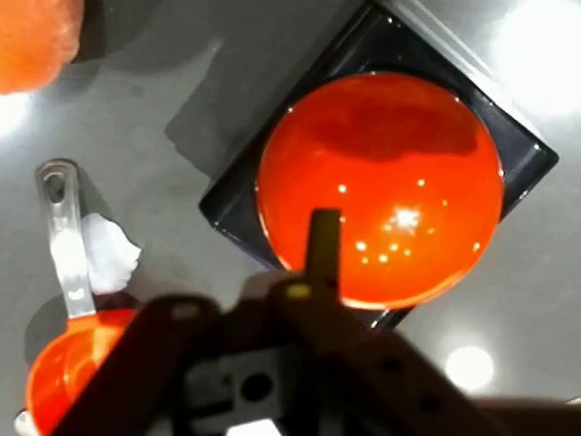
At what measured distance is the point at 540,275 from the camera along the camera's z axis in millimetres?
358

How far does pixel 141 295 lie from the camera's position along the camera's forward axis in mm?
382

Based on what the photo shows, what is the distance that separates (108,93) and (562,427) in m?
0.289

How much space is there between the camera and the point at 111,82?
1.103 ft

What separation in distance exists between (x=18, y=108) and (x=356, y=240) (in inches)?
7.96

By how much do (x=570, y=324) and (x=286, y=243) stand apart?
20.3 centimetres

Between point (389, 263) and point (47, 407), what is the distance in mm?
227

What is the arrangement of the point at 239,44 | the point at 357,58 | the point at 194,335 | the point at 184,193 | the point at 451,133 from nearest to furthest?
1. the point at 194,335
2. the point at 451,133
3. the point at 357,58
4. the point at 239,44
5. the point at 184,193

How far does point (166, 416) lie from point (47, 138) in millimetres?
281

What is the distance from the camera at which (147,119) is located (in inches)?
13.46

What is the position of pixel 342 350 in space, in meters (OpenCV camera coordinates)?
(0.007, 0.018, 0.098)

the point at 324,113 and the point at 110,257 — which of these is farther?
the point at 110,257

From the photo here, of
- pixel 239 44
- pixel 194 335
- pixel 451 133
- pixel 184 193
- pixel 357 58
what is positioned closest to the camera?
pixel 194 335

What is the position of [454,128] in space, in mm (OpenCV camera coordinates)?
(55, -30, 229)

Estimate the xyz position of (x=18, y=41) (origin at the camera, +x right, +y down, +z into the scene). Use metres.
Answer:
(-0.102, -0.067, 0.271)

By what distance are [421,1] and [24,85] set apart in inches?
6.79

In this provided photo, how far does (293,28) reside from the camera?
318 mm

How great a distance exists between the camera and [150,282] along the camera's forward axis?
14.90 inches

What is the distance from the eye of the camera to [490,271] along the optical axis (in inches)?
14.14

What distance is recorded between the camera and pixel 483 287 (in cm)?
36.3

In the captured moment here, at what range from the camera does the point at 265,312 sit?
12.0 centimetres

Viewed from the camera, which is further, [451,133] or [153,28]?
[153,28]
